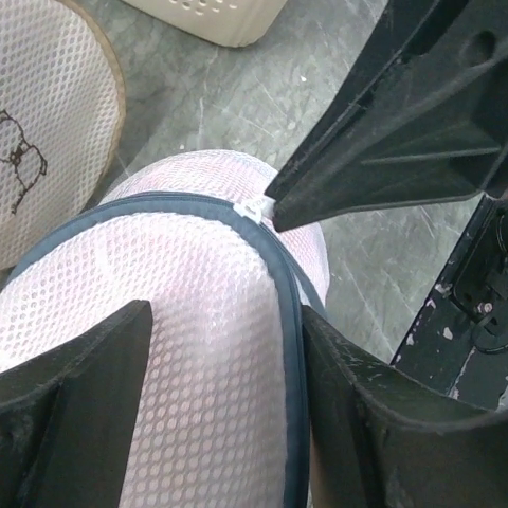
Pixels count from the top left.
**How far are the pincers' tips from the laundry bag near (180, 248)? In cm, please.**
Around 2.5 cm.

